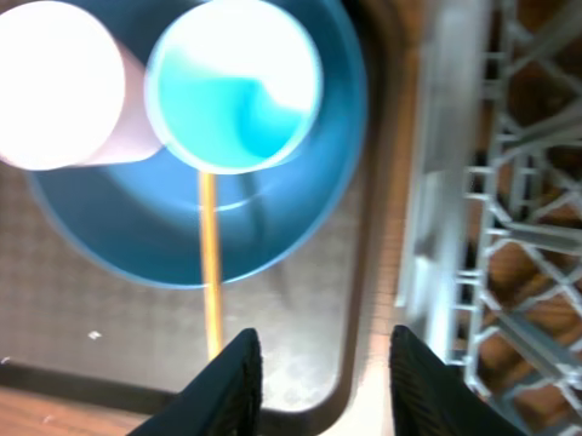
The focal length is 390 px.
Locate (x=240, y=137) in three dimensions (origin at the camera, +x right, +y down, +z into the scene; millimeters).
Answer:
(-31, -51, 251)

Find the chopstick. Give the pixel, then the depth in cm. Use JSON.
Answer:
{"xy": [210, 267], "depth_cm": 22.3}

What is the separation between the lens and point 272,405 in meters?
0.263

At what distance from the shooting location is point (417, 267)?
18.8 centimetres

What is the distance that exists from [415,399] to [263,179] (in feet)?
0.670

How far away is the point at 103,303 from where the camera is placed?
0.285m

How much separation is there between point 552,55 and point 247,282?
9.13 inches

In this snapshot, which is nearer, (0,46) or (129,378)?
(0,46)

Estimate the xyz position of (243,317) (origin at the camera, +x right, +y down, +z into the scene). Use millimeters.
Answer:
(-31, 67, 266)

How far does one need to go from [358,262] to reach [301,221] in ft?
0.177

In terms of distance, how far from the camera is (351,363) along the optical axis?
25.2cm

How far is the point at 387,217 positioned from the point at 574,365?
0.125m

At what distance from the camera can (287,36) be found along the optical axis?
17.7 centimetres

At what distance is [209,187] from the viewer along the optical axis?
0.232 metres

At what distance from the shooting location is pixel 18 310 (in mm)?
298

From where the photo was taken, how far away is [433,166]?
175 mm

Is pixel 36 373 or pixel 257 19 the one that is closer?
pixel 257 19
